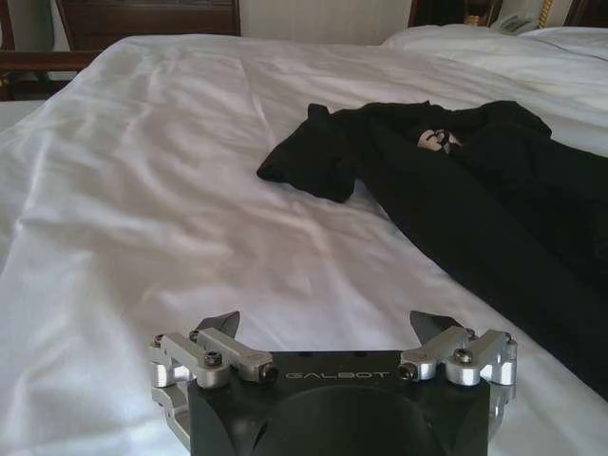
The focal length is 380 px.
nearer to lens (the spot at pixel <402, 18> / the shirt at <447, 189>) - the shirt at <447, 189>
the spot at pixel <336, 193> observed depth - 424 mm
point-to-point distance the shirt at <447, 189>–the spot at pixel <535, 404> - 238 mm
the spot at pixel <535, 404> depth value - 222 mm
camera range gap the spot at pixel <135, 14> over the spot at pixel <199, 140> - 1945 mm
the spot at pixel <489, 286> depth (from camera) - 297 mm
spatial distance the spot at pixel <199, 140> to the spot at pixel <489, 286> - 418 mm
